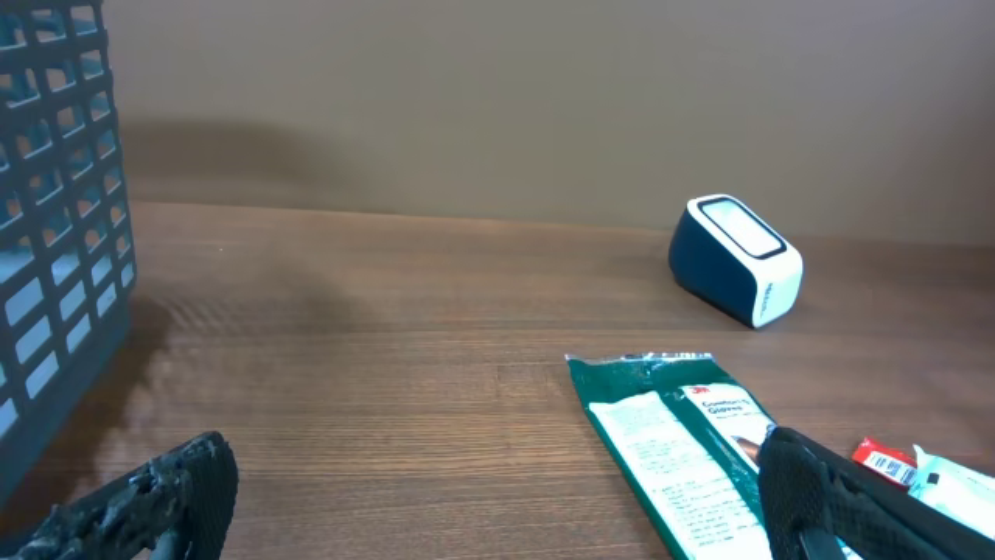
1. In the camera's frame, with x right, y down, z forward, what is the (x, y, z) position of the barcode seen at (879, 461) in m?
[0.254, 0.120, 0.333]
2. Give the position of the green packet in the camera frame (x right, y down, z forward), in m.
[0.120, 0.094, 0.329]
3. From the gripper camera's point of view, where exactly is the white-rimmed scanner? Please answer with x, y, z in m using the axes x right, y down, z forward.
[0.218, -0.018, 0.465]
